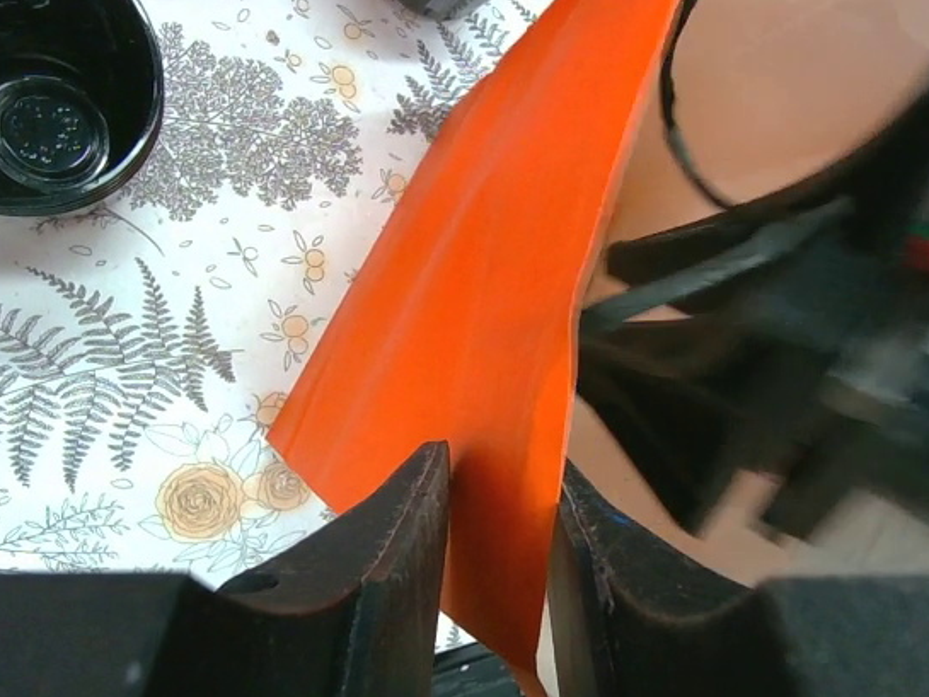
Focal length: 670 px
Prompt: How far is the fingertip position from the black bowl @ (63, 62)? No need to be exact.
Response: 254 millimeters.

